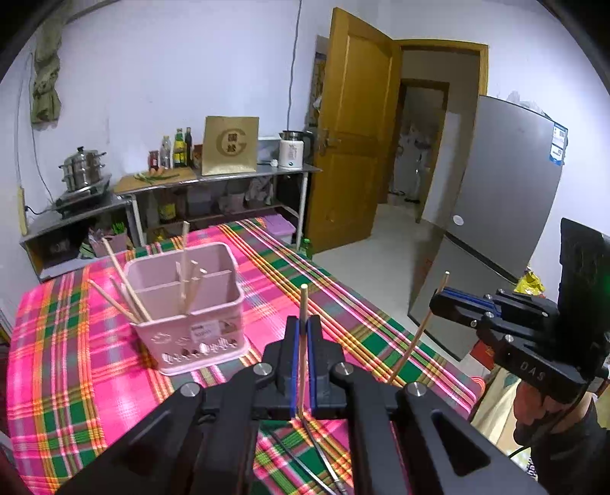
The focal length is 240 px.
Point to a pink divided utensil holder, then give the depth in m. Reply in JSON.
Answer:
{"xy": [187, 304], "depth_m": 0.226}

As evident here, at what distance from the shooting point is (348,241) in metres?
2.103

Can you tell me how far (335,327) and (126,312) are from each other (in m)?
0.314

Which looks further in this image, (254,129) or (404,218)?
(404,218)

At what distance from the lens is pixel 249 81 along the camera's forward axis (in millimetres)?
1216

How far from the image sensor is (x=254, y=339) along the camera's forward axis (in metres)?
0.348

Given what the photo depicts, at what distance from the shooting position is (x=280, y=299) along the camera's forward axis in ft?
1.414

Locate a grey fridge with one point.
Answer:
(507, 182)

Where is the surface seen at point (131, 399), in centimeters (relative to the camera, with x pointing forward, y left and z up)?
(21.6, 23.3, -18.9)

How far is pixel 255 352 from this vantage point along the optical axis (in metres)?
0.326

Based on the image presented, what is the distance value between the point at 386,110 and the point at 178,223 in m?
1.796

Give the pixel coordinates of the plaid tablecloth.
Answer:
(76,362)

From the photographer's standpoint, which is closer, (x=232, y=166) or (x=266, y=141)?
(x=232, y=166)

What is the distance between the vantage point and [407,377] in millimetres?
304

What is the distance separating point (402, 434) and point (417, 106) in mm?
3962

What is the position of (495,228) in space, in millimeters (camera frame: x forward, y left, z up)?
(791, -889, 152)

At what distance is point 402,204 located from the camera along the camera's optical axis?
3.470 meters

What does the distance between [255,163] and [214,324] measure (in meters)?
1.102

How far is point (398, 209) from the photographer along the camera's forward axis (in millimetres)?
3204

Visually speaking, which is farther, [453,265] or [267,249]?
[453,265]
